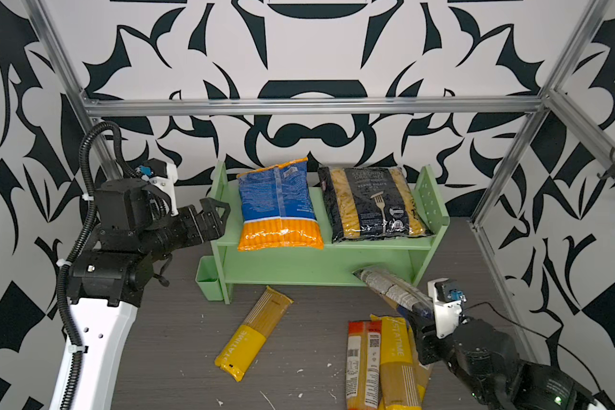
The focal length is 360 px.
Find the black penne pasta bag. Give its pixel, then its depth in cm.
(372, 202), 80.2 cm
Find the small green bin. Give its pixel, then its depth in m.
(207, 276), 1.053 m
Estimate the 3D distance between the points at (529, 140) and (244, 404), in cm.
104.0
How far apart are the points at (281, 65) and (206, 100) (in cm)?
21.5
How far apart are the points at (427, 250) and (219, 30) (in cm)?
69.1
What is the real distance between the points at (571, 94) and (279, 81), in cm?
72.2
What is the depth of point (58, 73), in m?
0.86
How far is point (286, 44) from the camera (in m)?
0.85
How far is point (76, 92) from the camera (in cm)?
91.4
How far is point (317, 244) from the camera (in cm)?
79.0
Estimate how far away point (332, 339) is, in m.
0.95
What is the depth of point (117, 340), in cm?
43.6
